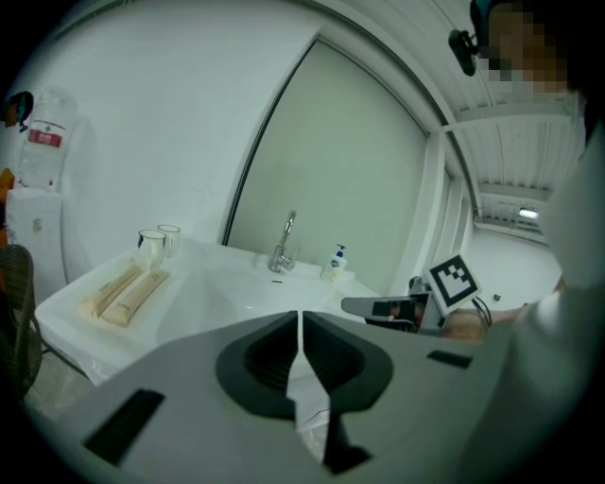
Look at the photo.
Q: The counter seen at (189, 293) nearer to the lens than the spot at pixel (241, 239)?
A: Yes.
